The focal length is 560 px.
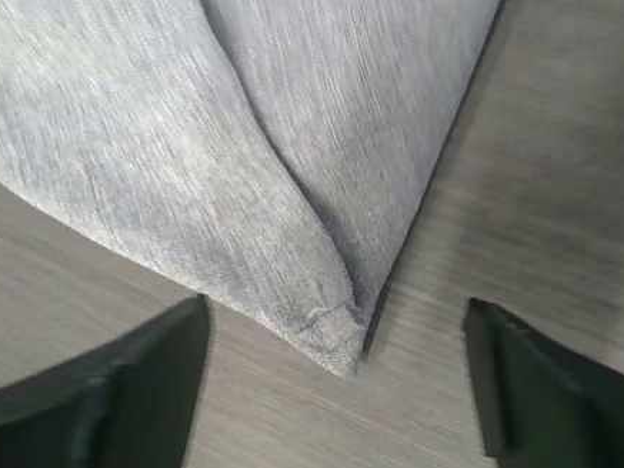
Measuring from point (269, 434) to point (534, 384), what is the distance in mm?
147

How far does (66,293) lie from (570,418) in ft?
0.770

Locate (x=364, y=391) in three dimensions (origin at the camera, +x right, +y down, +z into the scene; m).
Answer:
(0.019, 0.056, 0.198)

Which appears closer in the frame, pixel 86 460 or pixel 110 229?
pixel 86 460

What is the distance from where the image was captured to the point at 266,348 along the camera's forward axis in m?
0.215

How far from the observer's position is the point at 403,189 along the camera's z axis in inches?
6.93

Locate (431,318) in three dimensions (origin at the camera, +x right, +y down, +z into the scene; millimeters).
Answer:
(39, 28, 180)

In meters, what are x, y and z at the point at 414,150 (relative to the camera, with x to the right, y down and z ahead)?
(0.032, -0.026, 0.172)

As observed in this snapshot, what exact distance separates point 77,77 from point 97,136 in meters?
0.024

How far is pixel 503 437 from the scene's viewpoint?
11.8 cm

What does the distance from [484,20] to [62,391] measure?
13.9cm

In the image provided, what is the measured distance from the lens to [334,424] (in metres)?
0.207

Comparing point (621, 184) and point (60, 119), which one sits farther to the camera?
point (60, 119)

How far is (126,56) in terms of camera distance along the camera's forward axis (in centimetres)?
21.3

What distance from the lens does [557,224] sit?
0.156 m

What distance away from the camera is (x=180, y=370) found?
0.127 meters

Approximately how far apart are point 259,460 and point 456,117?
0.156m

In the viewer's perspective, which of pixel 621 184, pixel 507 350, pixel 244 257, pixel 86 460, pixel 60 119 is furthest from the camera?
pixel 60 119

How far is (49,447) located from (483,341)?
0.102 metres

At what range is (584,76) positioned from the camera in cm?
14.6

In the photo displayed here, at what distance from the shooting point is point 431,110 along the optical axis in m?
0.167

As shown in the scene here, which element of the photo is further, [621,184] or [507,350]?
[621,184]

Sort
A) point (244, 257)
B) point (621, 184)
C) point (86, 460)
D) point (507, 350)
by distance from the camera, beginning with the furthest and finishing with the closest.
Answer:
point (244, 257), point (621, 184), point (507, 350), point (86, 460)
